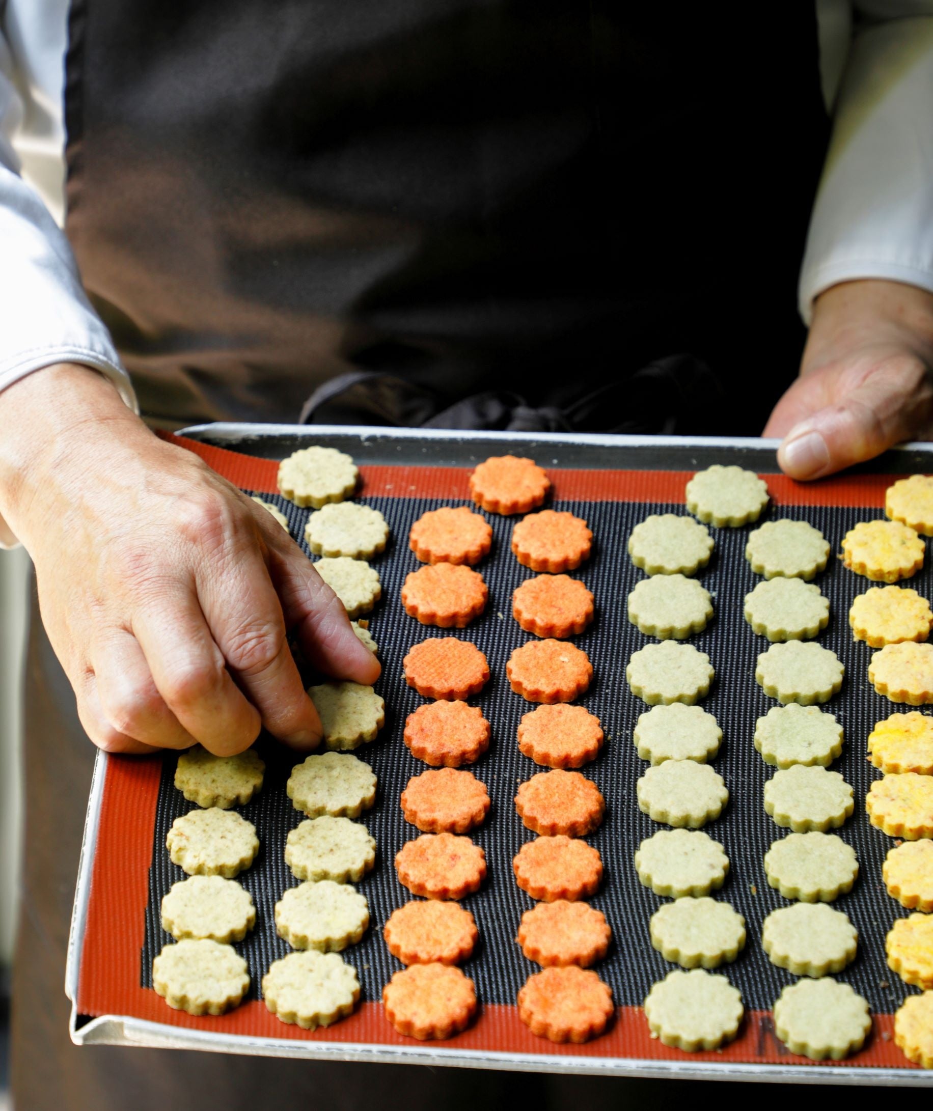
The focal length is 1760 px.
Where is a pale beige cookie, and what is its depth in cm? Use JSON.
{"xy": [693, 1010], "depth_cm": 71.0}
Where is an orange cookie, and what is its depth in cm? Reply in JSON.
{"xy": [430, 1001], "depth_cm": 71.4}
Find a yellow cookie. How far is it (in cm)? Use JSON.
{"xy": [882, 550], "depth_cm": 88.3}
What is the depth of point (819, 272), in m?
1.039
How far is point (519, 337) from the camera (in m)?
0.971
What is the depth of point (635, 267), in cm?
98.4
